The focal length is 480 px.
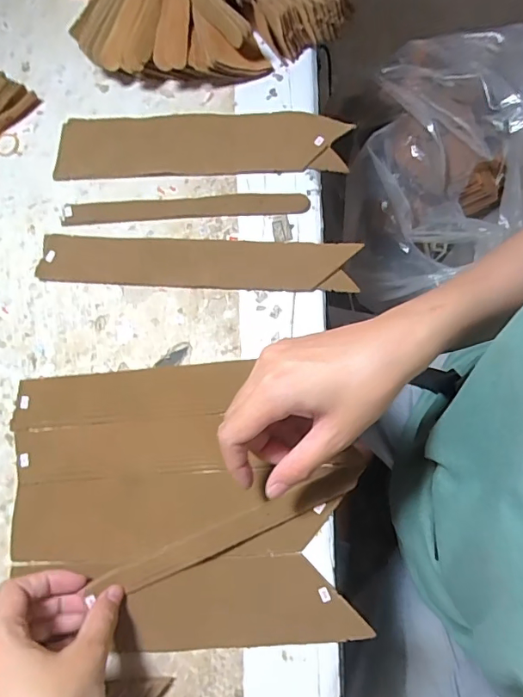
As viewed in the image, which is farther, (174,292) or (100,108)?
(100,108)

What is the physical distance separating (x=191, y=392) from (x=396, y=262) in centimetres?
32.8

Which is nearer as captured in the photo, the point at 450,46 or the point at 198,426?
the point at 198,426

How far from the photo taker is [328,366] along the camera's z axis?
0.256 meters

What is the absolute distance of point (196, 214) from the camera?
1.311ft

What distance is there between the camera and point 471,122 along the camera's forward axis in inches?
24.46

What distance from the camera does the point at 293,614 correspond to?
0.296 m

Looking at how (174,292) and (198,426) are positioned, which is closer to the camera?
(198,426)

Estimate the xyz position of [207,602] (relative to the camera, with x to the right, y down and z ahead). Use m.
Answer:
(-0.033, 0.164, 0.306)

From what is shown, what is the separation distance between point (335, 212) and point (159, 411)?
497 millimetres

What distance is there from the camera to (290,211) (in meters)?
0.389

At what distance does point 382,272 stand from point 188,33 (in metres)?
0.300

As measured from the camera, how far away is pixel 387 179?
1.896 feet

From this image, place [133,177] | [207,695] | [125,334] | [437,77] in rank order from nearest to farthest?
[207,695] < [125,334] < [133,177] < [437,77]

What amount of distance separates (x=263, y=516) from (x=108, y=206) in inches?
10.74

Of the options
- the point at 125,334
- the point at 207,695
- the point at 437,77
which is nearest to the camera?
the point at 207,695

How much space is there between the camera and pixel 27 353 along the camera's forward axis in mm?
388

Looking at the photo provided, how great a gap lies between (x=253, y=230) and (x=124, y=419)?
173 millimetres

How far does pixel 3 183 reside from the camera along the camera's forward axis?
437 millimetres

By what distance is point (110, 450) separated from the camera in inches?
13.77

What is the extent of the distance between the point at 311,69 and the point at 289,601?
425 millimetres

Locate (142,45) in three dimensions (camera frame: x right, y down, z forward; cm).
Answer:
(-8.8, -23.3, 40.7)

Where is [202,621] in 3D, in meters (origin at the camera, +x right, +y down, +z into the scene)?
(-0.036, 0.176, 0.304)
